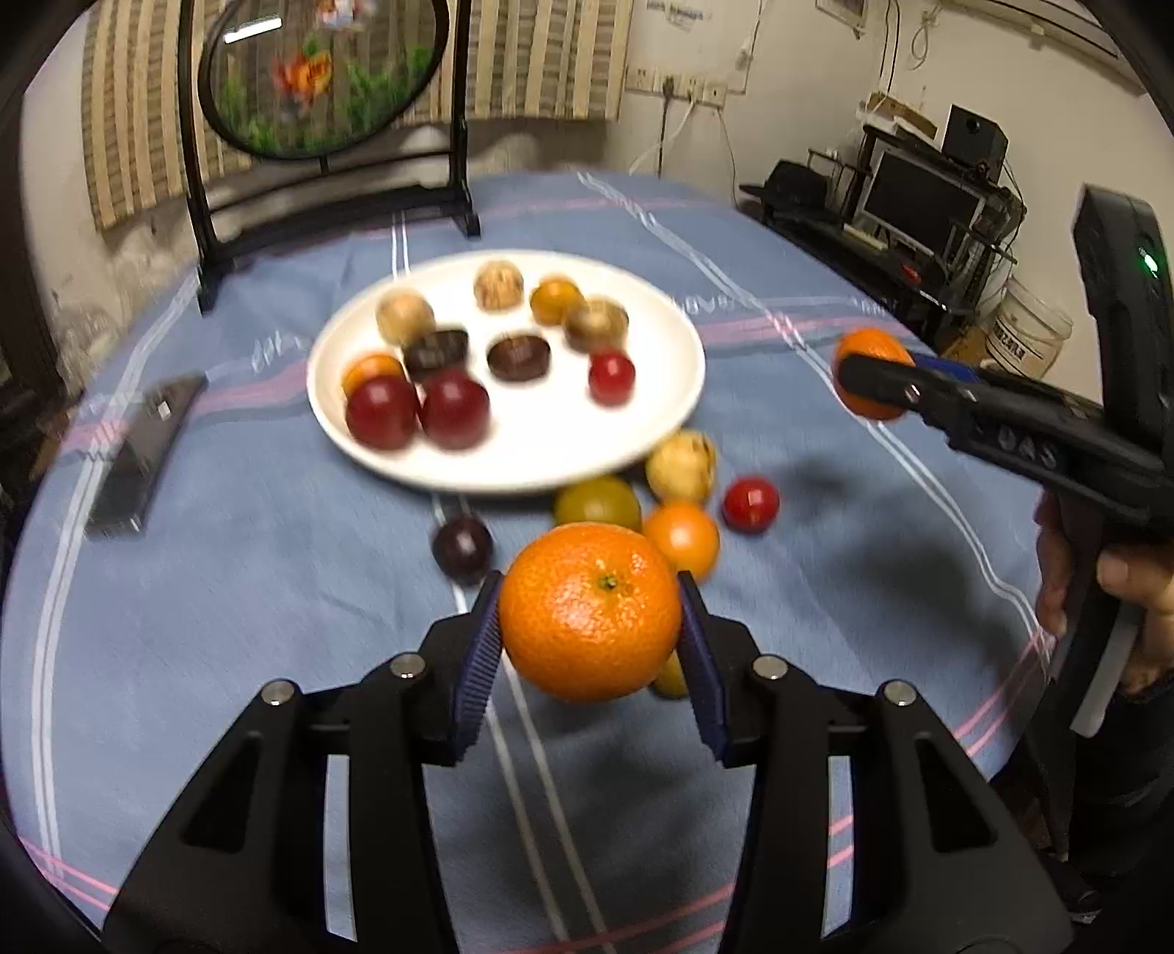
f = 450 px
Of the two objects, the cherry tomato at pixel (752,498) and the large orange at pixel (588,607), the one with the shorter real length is the cherry tomato.
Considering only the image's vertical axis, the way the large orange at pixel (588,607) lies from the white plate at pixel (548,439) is down.
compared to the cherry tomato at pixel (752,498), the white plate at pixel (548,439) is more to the left in this shot.
